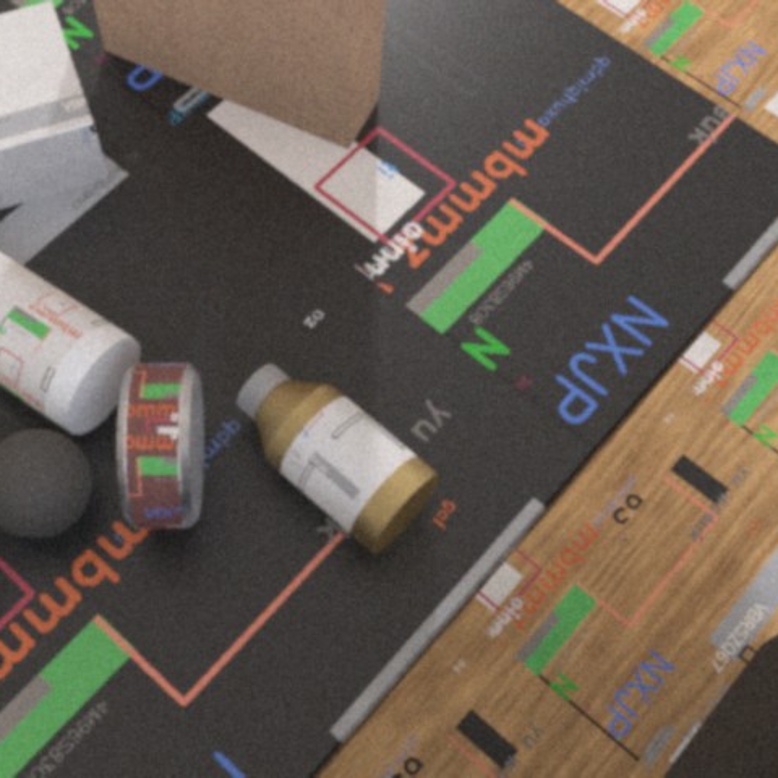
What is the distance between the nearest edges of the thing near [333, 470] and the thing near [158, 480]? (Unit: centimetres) 2
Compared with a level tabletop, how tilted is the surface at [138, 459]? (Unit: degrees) 31
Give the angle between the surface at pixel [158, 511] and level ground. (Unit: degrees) 73
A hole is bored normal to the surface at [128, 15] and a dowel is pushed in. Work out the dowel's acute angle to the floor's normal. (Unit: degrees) 90
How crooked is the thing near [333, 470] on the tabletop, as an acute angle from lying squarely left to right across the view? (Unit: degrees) 41
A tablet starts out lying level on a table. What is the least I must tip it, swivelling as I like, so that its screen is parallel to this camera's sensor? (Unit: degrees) 25
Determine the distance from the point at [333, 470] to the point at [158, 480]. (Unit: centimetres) 9
